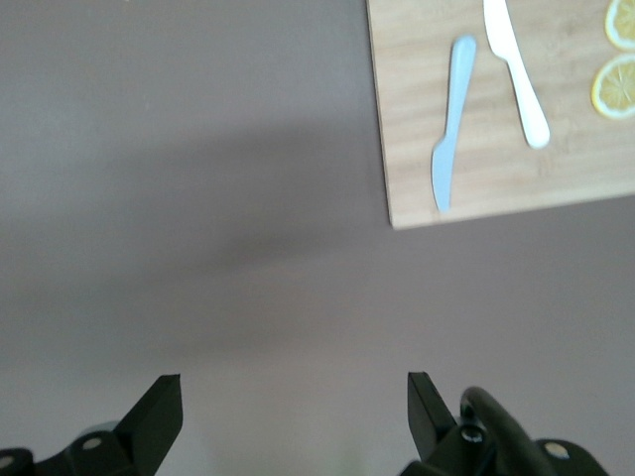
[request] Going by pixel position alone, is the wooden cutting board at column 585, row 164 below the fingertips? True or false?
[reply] False
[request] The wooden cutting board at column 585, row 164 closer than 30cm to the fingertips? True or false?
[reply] False
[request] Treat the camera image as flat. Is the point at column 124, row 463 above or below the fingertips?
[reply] Below
